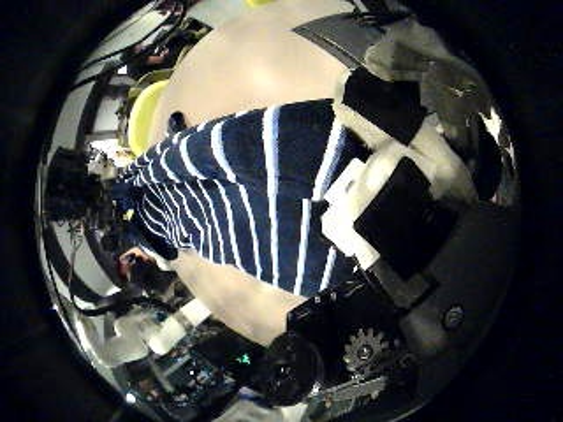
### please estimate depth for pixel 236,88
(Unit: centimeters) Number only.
14.7

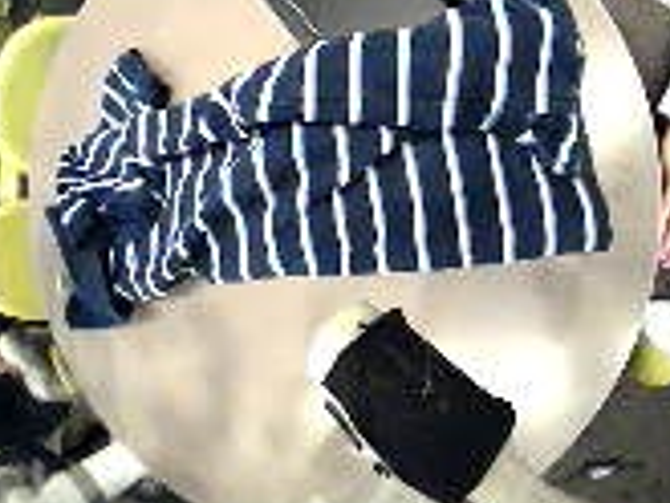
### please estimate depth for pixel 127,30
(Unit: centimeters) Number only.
28.8

